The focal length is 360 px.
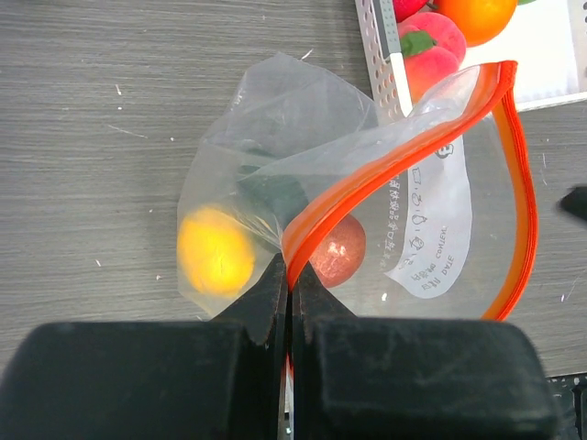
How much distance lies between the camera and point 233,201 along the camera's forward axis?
0.327 m

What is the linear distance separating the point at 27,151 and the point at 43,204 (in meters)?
0.051

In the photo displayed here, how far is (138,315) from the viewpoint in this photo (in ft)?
1.139

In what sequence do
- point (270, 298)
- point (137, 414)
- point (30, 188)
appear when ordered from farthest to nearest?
point (30, 188)
point (270, 298)
point (137, 414)

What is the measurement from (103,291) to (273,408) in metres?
0.329

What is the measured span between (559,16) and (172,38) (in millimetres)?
445

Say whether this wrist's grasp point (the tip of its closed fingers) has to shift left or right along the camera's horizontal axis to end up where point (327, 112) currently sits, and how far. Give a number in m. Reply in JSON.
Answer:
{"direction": "right", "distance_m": 0.038}

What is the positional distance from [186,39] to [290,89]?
112 mm

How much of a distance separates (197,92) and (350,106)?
0.156 meters

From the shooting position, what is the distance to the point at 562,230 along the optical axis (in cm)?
43.6

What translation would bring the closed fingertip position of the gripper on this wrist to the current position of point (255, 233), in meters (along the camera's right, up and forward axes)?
(-0.031, 0.007, 0.166)

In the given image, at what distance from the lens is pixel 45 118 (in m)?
0.329

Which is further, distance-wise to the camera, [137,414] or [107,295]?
[107,295]

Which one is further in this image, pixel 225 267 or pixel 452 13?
pixel 452 13

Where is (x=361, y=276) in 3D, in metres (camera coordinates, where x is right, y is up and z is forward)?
(0.074, -0.059, 0.389)

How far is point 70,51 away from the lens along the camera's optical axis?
0.332 m

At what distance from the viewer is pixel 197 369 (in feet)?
0.104

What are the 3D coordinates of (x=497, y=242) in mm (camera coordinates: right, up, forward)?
(236, -24, 414)

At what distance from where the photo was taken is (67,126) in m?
0.332

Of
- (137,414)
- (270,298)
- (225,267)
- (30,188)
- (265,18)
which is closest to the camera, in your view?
(137,414)

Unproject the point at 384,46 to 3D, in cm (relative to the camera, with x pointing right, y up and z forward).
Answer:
(7.9, 15.2, 30.9)

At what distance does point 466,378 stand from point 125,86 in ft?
1.261

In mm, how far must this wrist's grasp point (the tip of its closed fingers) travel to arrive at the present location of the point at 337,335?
116

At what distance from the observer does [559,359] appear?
43.9 cm

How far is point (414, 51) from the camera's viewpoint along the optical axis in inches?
12.57

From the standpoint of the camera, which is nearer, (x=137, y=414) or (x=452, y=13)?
(x=137, y=414)

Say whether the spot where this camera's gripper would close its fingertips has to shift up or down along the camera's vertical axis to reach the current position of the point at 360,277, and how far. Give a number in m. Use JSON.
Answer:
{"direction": "down", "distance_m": 0.043}
